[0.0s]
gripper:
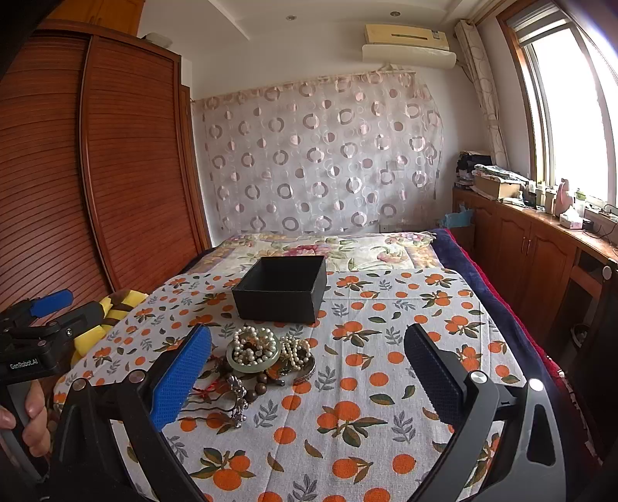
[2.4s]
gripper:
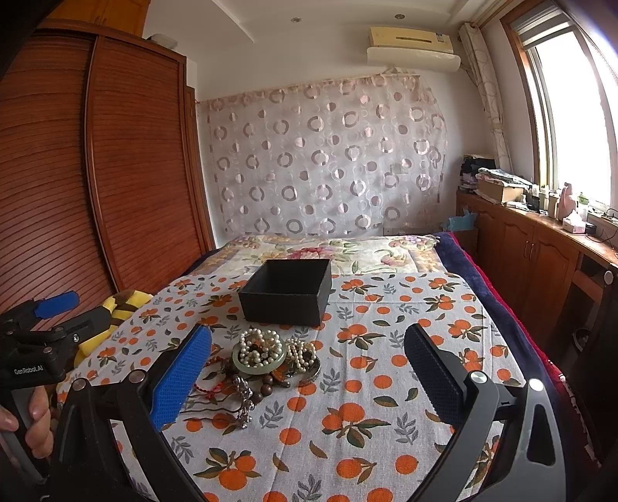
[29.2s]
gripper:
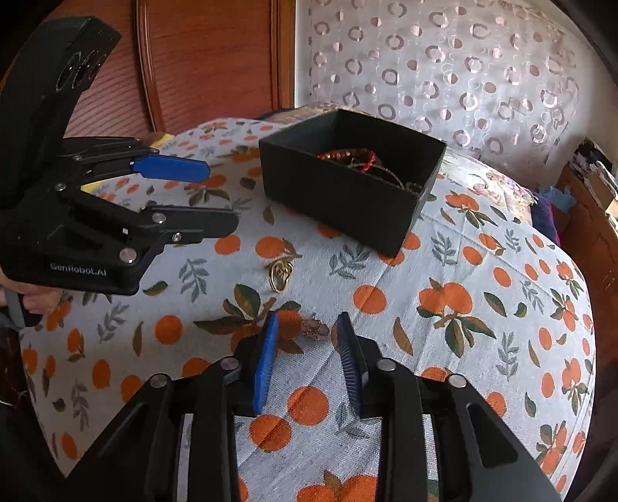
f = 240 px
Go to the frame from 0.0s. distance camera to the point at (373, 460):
15 centimeters
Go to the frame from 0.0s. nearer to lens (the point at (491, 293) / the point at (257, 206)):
The point at (491, 293)
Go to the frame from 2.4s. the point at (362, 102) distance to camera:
175 centimeters
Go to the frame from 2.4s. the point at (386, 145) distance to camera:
187 centimeters
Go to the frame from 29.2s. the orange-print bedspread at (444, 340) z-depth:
12 centimeters
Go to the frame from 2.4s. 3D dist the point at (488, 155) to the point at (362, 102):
131 centimeters
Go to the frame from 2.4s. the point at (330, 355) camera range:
29 centimeters
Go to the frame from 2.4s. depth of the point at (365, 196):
209 centimeters
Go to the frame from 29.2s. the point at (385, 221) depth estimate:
15 centimeters
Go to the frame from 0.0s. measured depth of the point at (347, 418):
20 centimeters
